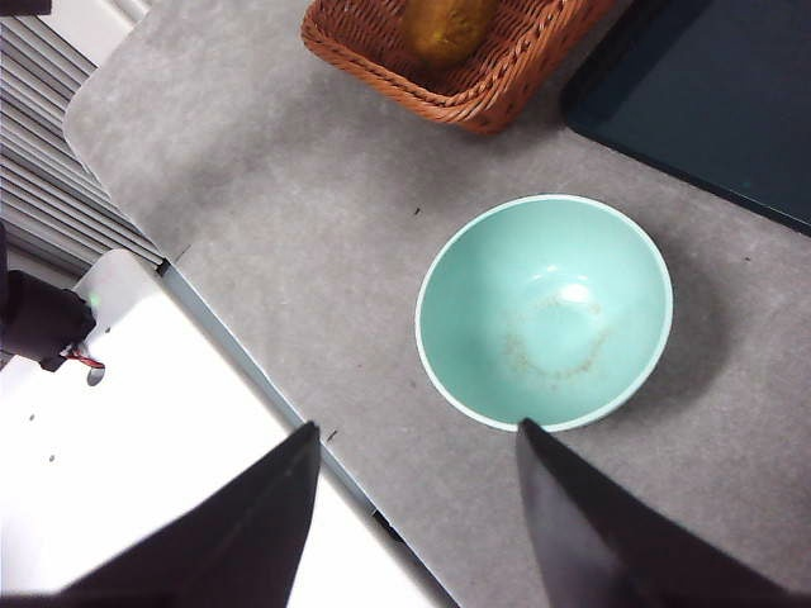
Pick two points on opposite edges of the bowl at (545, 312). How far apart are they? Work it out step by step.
True size ≈ 12.3 cm
Edges: (415, 313), (672, 313)
Size in pixels = 672 - 415 = 257 px
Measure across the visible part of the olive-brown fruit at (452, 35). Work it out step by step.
True size ≈ 5.7 cm
Edges: (402, 35), (484, 35)
Size in pixels = 484 - 402 = 82 px
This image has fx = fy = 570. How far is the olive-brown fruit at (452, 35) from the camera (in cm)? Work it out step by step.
Distance = focal length · true size / size in pixels = 570 · 5.7 / 82 = 39.6 cm
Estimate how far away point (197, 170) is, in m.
0.504
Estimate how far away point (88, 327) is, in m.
0.470
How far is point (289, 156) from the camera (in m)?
0.461
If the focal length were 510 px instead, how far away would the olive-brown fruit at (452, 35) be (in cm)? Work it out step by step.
Distance = focal length · true size / size in pixels = 510 · 5.7 / 82 = 35.5 cm
